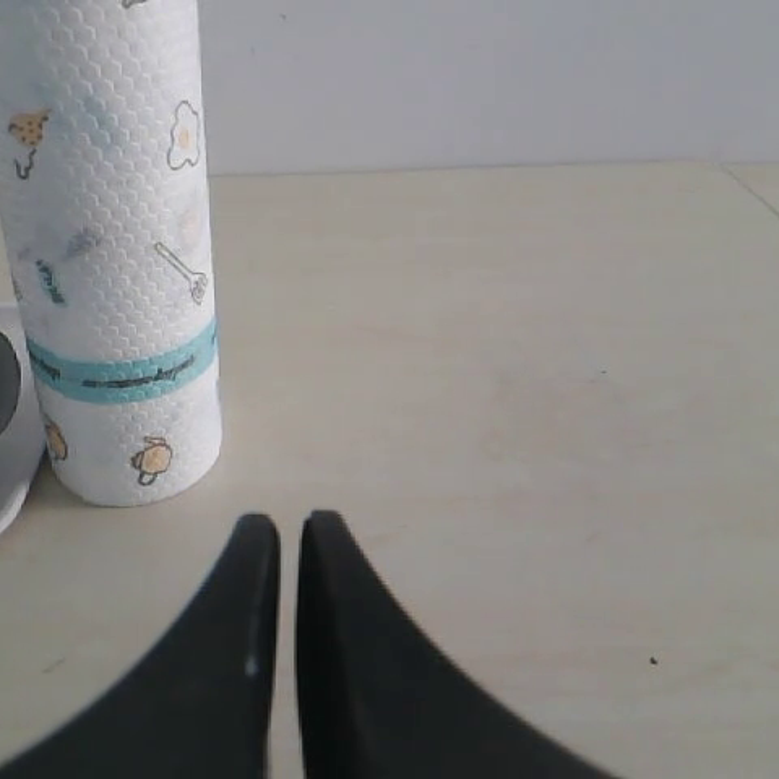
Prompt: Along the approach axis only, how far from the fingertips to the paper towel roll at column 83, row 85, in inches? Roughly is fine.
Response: Roughly 7 inches ahead of the tips.

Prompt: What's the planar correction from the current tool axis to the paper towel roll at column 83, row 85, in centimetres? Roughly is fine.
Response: Move the gripper 7 centimetres to the left and 6 centimetres up.

